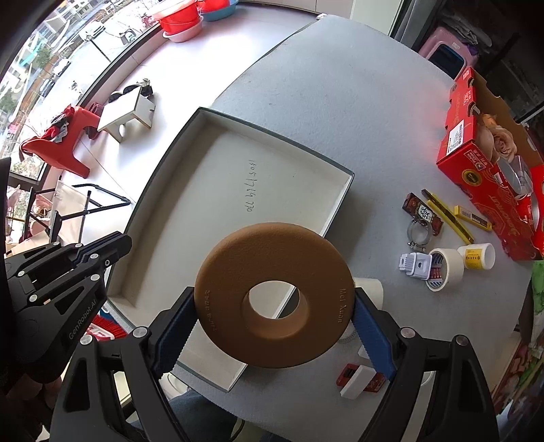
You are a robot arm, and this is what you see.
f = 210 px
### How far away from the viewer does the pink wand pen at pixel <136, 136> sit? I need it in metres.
Pink wand pen not found

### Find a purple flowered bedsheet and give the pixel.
No purple flowered bedsheet in view

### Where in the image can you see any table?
<340, 102>

